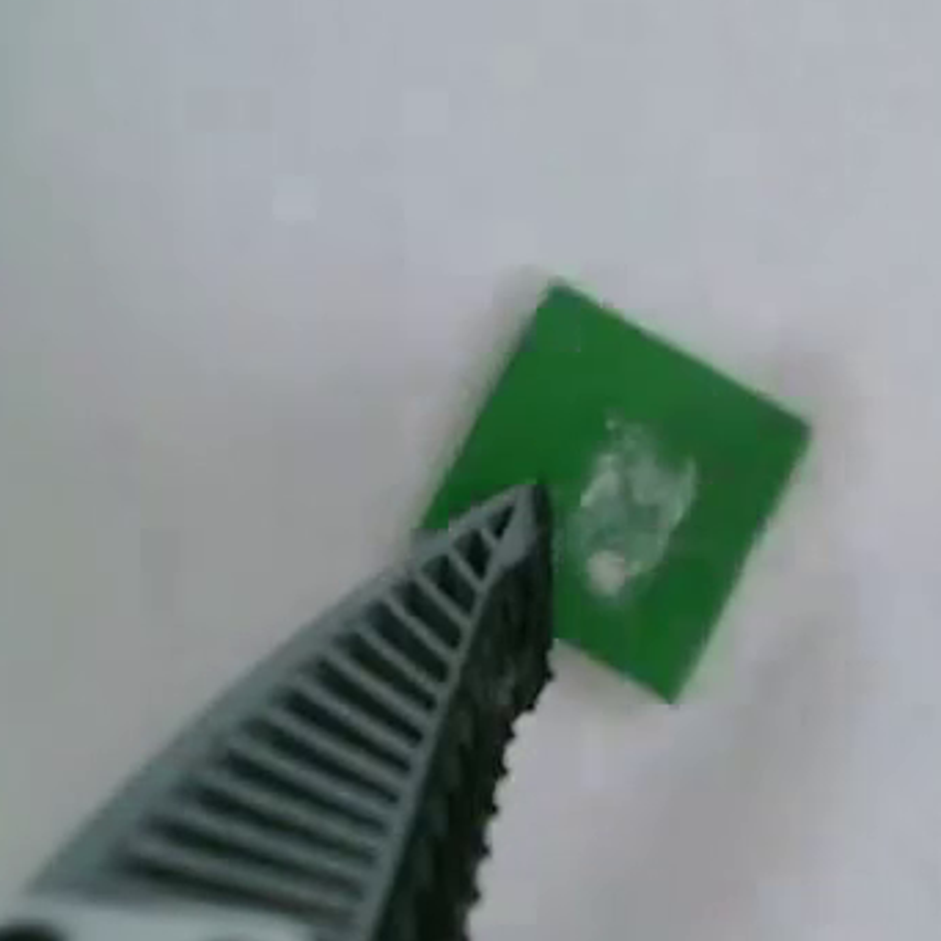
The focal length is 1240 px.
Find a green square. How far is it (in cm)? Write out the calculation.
Location: (664, 460)
Opposite edges: (480, 415), (743, 564)
Span in the image = √((743 − 480)² + (564 − 415)²) = 302 px
Actual span ≈ 3.7 cm
Distance = focal length × actual span / span in the image = 1240 × 3.7 / 302 = 15.2 cm
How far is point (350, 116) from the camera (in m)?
0.159
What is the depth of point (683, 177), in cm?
15.6
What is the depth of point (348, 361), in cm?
15.4
